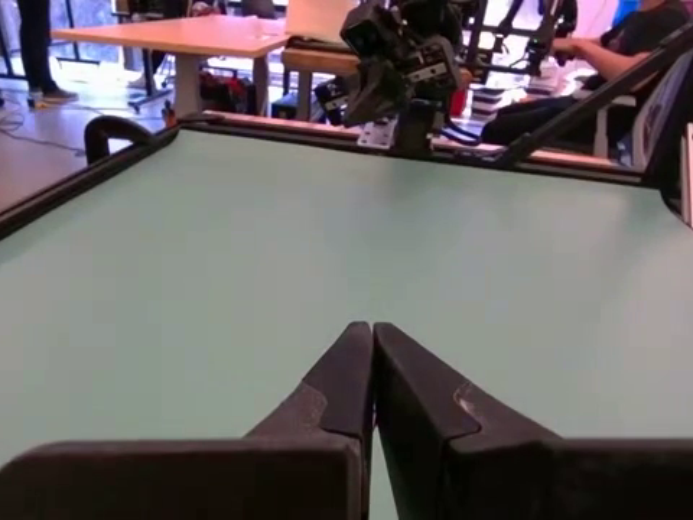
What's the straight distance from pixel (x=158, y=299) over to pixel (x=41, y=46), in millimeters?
3983 millimeters

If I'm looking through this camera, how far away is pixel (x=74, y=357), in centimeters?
29.3 centimeters

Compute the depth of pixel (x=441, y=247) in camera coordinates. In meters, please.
0.476 meters

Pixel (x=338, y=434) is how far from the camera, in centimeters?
5.9 centimeters

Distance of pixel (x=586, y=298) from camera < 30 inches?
yep

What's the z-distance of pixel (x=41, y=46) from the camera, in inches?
131.3 inches

